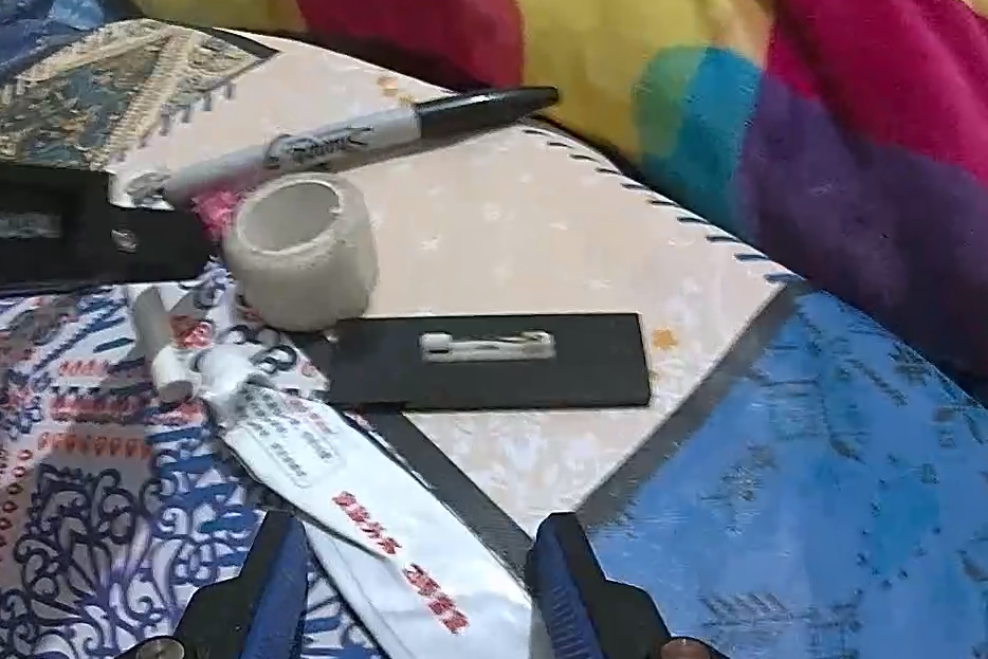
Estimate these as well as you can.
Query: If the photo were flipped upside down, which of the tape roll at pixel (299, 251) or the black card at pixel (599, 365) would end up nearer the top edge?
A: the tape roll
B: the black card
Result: B
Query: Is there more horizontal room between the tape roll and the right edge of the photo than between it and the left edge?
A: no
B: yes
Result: B
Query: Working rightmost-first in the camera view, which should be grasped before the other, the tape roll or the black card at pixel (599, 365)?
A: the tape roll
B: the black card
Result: B
